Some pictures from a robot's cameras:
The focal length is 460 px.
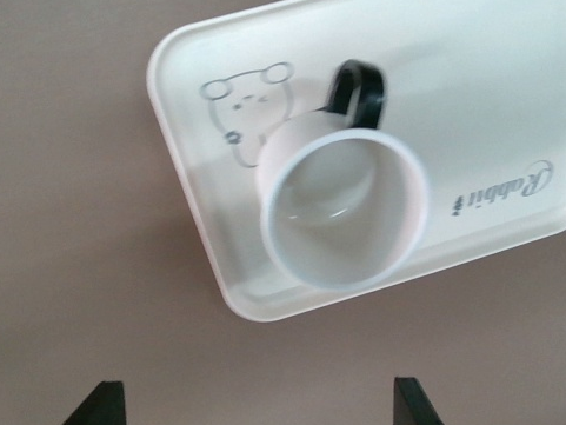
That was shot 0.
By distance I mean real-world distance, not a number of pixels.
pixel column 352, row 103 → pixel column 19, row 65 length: 0.20 meters
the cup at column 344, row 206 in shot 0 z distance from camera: 0.34 meters
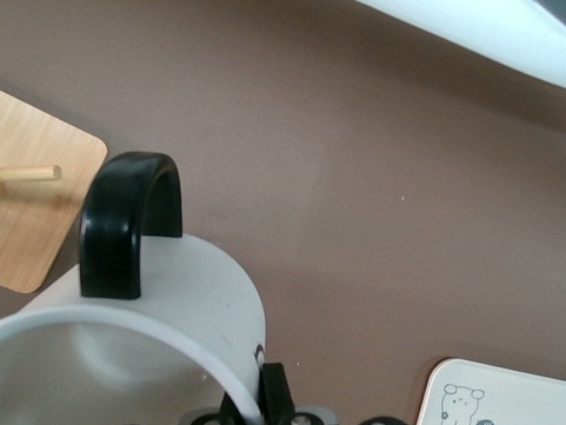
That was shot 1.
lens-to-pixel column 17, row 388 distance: 0.15 meters
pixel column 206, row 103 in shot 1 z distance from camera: 0.47 meters
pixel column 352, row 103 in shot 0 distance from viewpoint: 0.29 meters
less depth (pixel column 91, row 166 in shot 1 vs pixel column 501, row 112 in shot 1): pixel column 91, row 166 in shot 1
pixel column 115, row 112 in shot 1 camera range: 0.45 meters
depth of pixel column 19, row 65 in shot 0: 0.27 meters
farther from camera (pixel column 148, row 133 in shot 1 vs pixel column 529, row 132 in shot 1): pixel column 529, row 132 in shot 1
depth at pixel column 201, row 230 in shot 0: 0.32 meters
